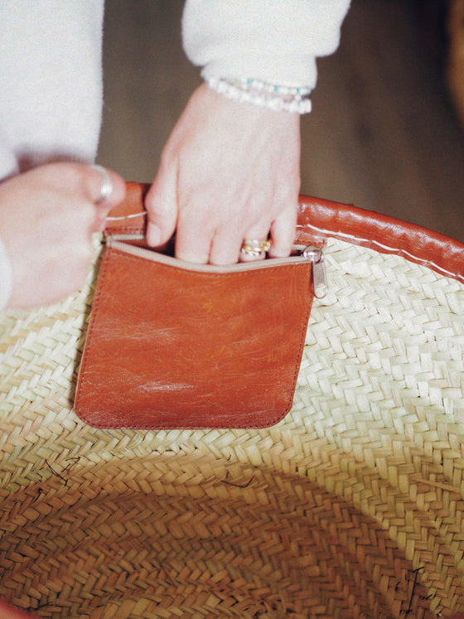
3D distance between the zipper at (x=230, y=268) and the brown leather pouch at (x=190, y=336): 7 cm
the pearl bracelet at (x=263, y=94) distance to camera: 47 cm
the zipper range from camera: 54 cm
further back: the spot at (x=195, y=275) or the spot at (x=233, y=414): the spot at (x=233, y=414)
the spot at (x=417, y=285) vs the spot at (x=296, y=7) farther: the spot at (x=417, y=285)
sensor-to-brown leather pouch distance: 59 cm
